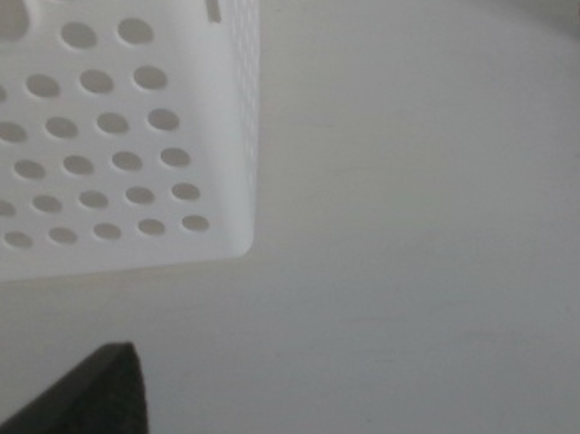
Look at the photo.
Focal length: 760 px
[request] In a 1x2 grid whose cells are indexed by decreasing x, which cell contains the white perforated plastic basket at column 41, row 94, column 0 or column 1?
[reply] column 1
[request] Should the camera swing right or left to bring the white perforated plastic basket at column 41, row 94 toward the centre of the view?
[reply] left
